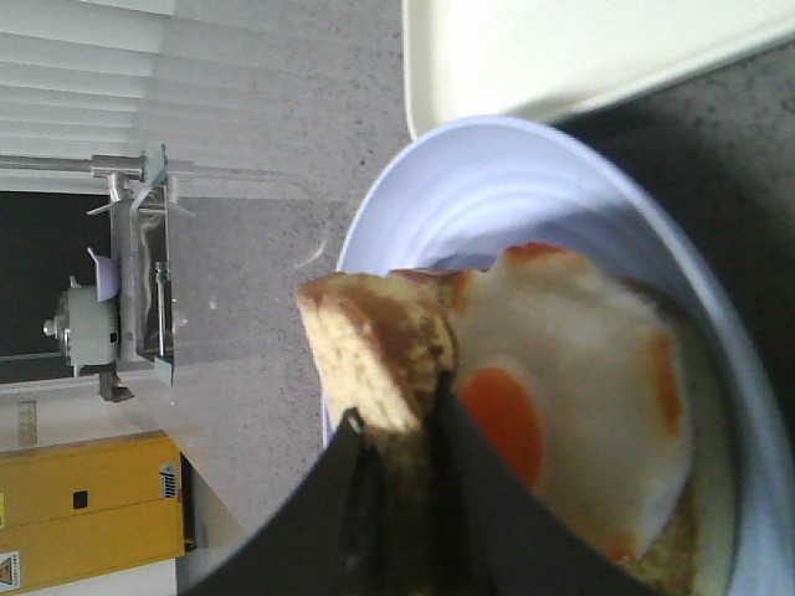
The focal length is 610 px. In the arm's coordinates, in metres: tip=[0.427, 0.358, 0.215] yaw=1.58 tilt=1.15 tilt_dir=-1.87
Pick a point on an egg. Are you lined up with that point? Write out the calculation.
Egg: pixel (572, 410)
Spot straight below the gripper: (653, 403)
Offset right in the picture ≈ 0.016 m (measured parallel to the ground, though from here the point appears left of the landing spot)
Offset up in the picture ≈ 0.007 m
Picture right, in the arm's axes = (cos(yaw), sin(yaw)) = (cos(1.58), sin(1.58)) = (-0.009, 1.000)
Picture up, in the arm's axes = (-sin(yaw), cos(yaw)) = (-1.000, -0.009)
Move = offset right × picture right + offset up × picture up = 0.016 × (-0.009, 1.000) + 0.007 × (-1.000, -0.009) = (-0.007, 0.016) m
Target = tip + move = (0.427, 0.358) + (-0.007, 0.016) = (0.420, 0.374) m
Distance to move = √((-0.007)² + 0.016²) = 0.017 m
Lined up (within 0.02 m)? 0.017 < 0.02, so yes
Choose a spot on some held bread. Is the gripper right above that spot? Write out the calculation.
Held bread: pixel (374, 355)
Spot straight below the gripper: (653, 403)
Offset right in the picture ≈ 0.017 m (measured parallel to the ground, though from here the point appears left of the landing spot)
Offset up in the picture ≈ 0.022 m
Picture right, in the arm's axes = (cos(yaw), sin(yaw)) = (cos(1.58), sin(1.58)) = (-0.009, 1.000)
Picture up, in the arm's axes = (-sin(yaw), cos(yaw)) = (-1.000, -0.009)
Move = offset right × picture right + offset up × picture up = 0.017 × (-0.009, 1.000) + 0.022 × (-1.000, -0.009) = (-0.022, 0.017) m
Target = tip + move = (0.427, 0.358) + (-0.022, 0.017) = (0.405, 0.375) m
Distance to move = √((-0.022)² + 0.017²) = 0.028 m
Lined up (within 0.02 m)? 0.028 ≥ 0.02, so no
